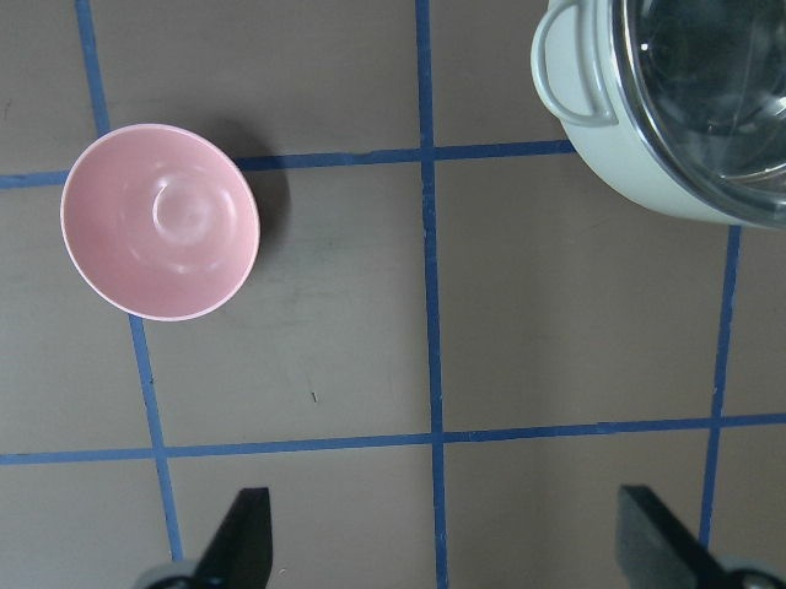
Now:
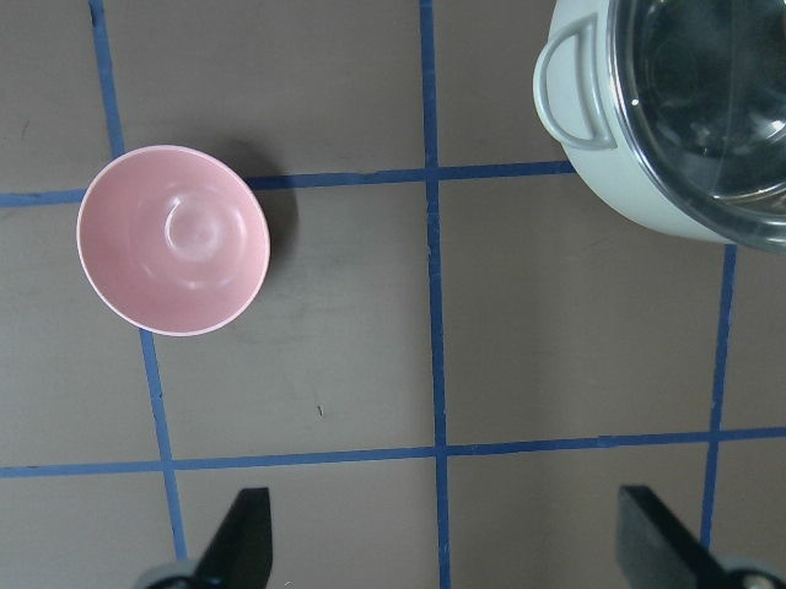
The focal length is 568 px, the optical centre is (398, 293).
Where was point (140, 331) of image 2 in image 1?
[129, 317]
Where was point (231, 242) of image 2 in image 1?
[221, 225]
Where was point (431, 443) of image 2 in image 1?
[427, 430]
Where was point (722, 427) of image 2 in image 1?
[724, 413]
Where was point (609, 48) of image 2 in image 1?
[611, 19]
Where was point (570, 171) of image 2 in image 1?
[570, 150]
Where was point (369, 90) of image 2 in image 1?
[361, 66]
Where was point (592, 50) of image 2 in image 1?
[593, 22]
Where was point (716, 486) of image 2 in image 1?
[717, 473]
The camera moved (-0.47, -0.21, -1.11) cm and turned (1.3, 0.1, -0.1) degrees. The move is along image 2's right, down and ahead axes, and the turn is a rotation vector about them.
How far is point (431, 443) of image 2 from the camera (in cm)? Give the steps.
Same point in image 1: (427, 430)
Lens distortion: small
Without the rotation = (427, 430) rotated by (-1.3, -0.1, 0.1) degrees = (426, 444)
Shift in x = 426 - 431 = -5 px, too small to triangulate
Estimated depth: about 49.6 cm
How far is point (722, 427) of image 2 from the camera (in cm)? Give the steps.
Same point in image 1: (724, 413)
Lens distortion: small
Without the rotation = (724, 413) rotated by (-1.3, -0.1, 0.1) degrees = (724, 427)
Shift in x = 724 - 722 = 2 px, too small to triangulate
Estimated depth: about 49.4 cm
